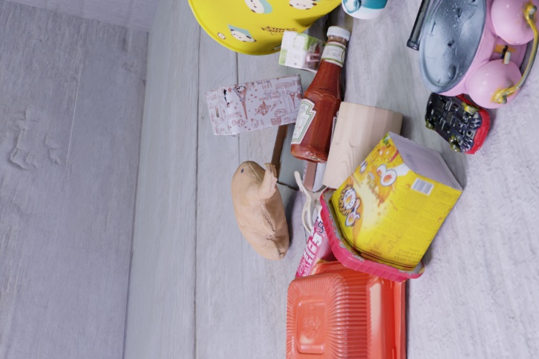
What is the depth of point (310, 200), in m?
0.99
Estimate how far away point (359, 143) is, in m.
0.81
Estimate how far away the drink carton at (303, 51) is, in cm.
105.1
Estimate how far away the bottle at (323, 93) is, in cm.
101.8
